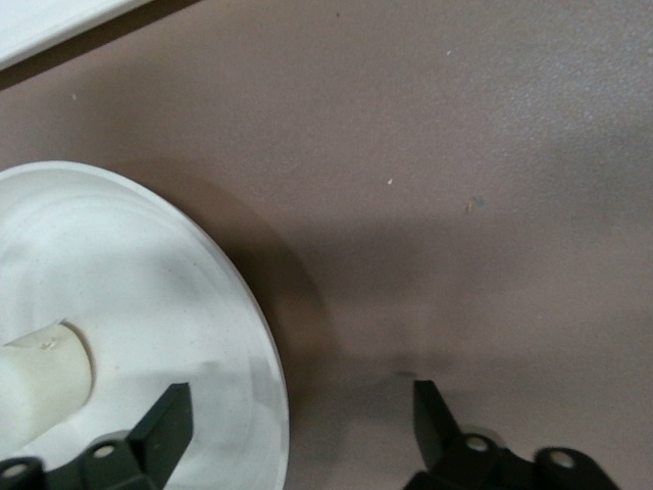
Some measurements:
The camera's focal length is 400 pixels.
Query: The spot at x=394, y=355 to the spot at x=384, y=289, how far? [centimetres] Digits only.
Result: 2.8
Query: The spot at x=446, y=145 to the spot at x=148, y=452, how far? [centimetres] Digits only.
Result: 13.7
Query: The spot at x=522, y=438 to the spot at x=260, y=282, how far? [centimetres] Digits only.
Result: 12.0
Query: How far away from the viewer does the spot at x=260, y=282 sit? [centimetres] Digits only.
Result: 16.9
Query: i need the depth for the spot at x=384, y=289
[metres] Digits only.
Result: 0.155
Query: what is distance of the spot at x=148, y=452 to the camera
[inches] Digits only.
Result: 4.5
